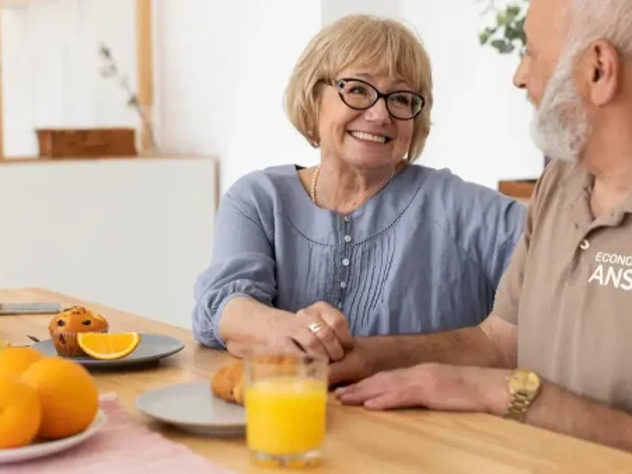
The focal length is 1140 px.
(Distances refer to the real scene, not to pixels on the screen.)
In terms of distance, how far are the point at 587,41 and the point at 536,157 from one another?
2238 millimetres

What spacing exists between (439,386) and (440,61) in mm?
2834

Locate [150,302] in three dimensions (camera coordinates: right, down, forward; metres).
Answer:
(-0.69, 0.27, 4.79)

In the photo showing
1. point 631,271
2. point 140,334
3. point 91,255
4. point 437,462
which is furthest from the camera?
point 91,255

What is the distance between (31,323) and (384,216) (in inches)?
27.9

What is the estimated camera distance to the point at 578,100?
159 cm

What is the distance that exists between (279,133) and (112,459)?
10.7ft

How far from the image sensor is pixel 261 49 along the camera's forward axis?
4516 millimetres

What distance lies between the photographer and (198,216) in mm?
4825

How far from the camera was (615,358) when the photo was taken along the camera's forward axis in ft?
5.04

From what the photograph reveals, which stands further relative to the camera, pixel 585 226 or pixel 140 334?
pixel 140 334

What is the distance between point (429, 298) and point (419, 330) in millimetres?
65

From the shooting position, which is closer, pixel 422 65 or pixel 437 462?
pixel 437 462

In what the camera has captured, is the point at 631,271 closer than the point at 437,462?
No

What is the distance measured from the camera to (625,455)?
4.09 feet

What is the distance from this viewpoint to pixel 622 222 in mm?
1552

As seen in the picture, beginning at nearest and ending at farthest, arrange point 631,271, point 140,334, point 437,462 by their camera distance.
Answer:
1. point 437,462
2. point 631,271
3. point 140,334

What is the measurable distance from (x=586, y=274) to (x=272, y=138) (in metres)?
2.99

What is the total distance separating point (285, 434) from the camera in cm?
122

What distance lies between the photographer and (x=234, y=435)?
135cm

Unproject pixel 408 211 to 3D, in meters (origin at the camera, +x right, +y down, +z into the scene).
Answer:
(0.18, -0.05, 2.18)

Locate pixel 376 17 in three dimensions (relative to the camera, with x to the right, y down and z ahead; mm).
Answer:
(115, -420, 2178)

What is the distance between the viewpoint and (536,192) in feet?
5.96
